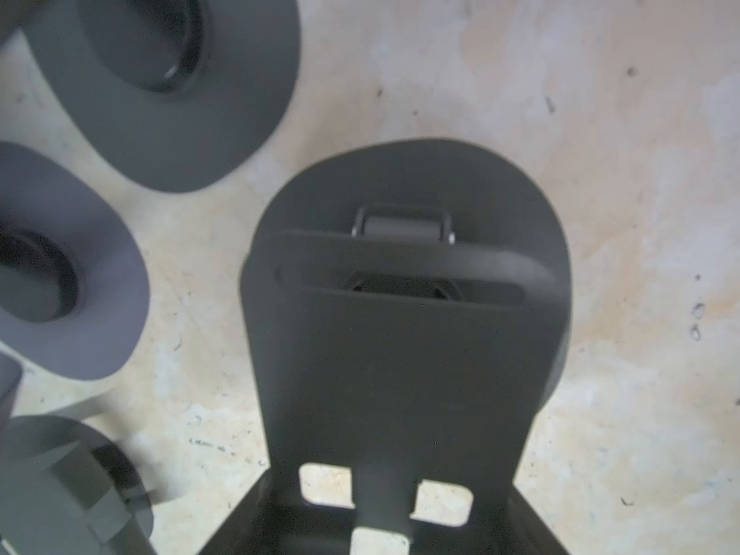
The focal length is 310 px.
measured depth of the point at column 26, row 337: 0.14 m
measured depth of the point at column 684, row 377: 0.10 m
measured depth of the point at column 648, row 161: 0.08 m
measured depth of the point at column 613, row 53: 0.08 m
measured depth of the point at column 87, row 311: 0.13 m
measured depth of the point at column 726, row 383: 0.09 m
